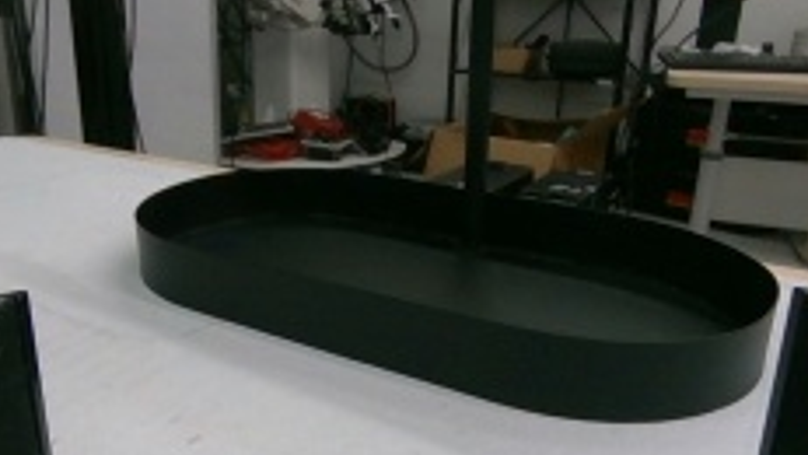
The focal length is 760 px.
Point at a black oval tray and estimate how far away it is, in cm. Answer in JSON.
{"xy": [592, 316], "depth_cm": 33.2}
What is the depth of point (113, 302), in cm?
34.6
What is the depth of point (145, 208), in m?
0.390
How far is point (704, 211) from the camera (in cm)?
169.1
